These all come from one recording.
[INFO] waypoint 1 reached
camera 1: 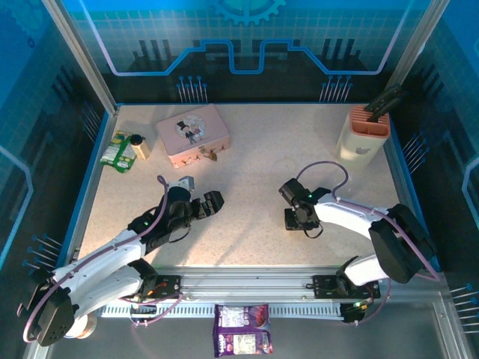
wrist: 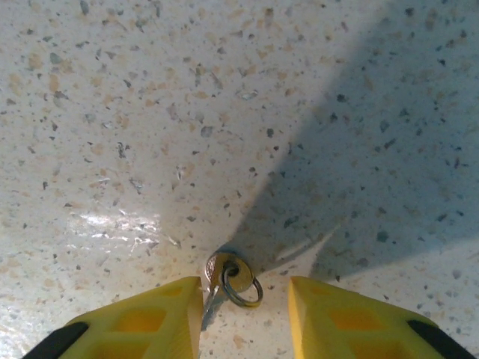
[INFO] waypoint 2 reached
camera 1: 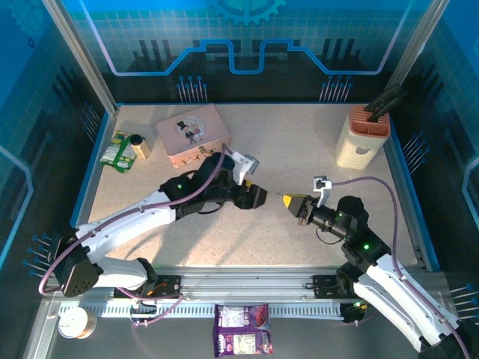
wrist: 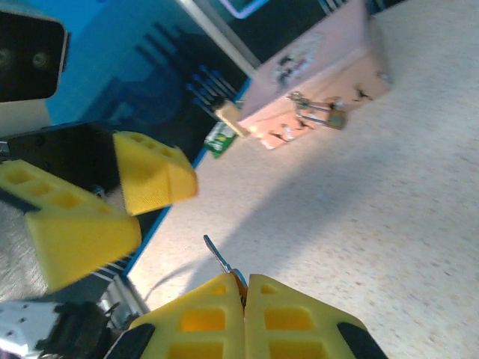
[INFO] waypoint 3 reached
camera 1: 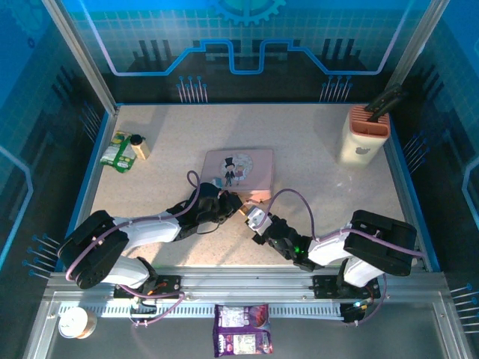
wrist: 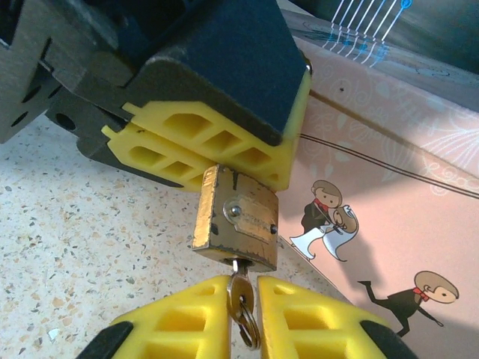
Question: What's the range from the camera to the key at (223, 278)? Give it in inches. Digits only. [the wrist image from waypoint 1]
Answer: 3.7

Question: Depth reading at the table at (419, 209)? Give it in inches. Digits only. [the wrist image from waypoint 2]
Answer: 11.4

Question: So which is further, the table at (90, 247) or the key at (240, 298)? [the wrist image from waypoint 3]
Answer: table

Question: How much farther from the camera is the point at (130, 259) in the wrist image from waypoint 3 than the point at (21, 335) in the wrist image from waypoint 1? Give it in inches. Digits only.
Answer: 2.1

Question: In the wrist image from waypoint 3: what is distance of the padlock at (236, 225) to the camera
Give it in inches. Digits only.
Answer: 3.3

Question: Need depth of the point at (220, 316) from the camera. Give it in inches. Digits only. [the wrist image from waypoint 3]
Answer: 2.6

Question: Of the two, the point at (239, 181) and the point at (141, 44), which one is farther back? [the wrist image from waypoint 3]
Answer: point at (239, 181)

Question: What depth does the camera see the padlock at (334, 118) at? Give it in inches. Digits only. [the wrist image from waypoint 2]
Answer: 17.6

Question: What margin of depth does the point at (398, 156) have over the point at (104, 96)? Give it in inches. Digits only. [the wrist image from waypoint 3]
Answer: 1.1

